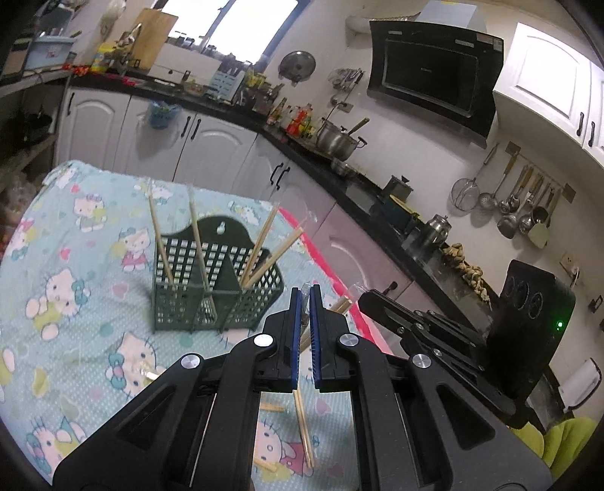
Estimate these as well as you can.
- the dark green slotted utensil basket near (214, 302) depth (from camera): 28 centimeters
- pixel (319, 334) depth (from camera): 8 centimeters
- pixel (347, 213) depth (from camera): 76 centimeters
- pixel (221, 141) depth (from camera): 124 centimeters
- pixel (268, 183) depth (from camera): 118 centimeters
- pixel (236, 63) depth (from camera): 136 centimeters
